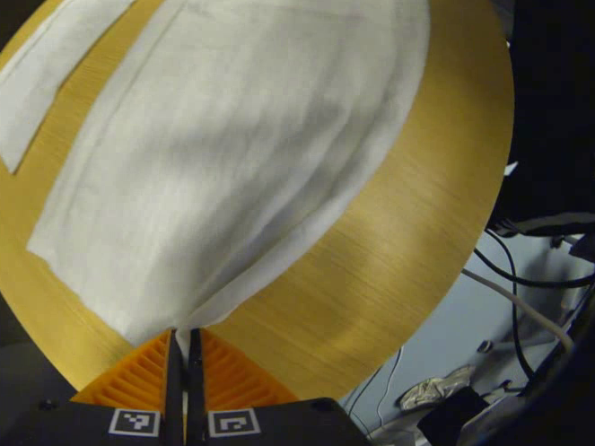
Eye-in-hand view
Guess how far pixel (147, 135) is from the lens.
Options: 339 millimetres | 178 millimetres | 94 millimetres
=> 178 millimetres
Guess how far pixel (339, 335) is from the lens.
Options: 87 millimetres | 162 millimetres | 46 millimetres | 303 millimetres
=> 162 millimetres
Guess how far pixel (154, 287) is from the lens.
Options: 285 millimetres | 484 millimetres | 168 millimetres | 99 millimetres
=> 168 millimetres
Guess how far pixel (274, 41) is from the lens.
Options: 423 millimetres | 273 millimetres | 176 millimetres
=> 176 millimetres
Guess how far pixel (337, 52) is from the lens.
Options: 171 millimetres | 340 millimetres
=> 171 millimetres
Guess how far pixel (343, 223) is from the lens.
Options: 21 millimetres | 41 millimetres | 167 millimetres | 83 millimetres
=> 167 millimetres
